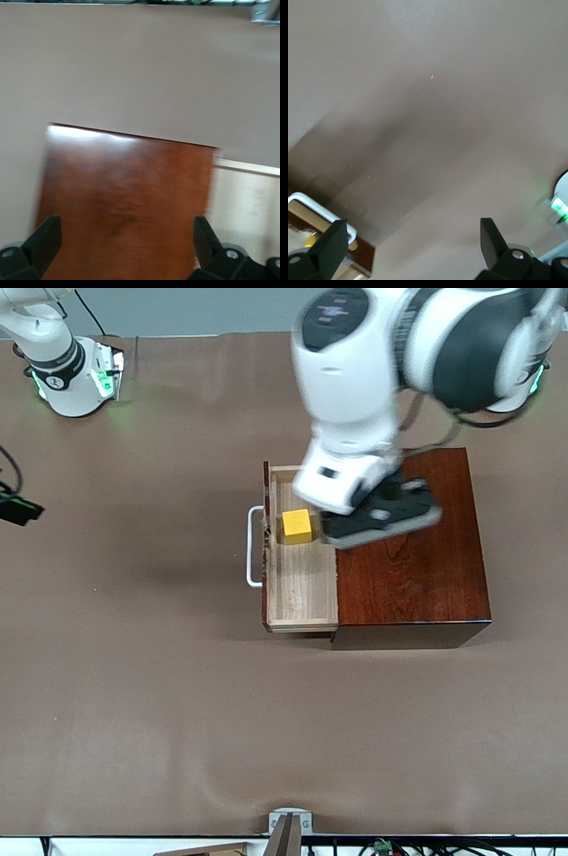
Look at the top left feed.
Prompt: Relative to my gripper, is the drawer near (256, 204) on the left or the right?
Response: right

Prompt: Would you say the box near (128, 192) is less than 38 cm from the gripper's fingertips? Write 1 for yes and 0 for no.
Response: 1

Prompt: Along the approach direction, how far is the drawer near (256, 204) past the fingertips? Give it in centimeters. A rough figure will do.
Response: 20

